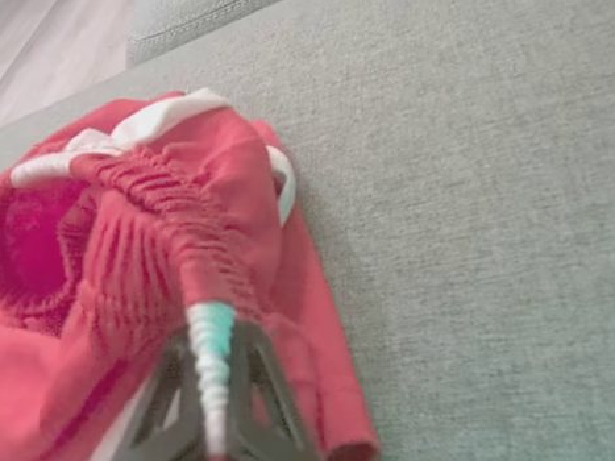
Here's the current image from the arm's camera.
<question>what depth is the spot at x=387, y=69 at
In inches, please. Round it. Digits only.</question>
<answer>10</answer>
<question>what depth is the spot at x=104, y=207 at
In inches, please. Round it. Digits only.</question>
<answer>5</answer>
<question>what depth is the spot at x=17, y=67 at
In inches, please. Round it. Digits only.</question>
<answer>74</answer>
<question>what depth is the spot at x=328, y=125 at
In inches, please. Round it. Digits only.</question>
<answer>9</answer>
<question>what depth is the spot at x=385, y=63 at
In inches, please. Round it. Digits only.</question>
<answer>10</answer>
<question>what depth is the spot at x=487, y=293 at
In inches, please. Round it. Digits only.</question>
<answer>6</answer>
